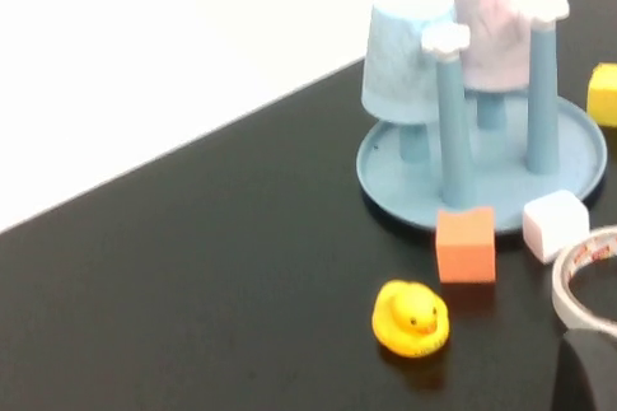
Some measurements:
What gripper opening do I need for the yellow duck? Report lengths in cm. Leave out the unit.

4.9

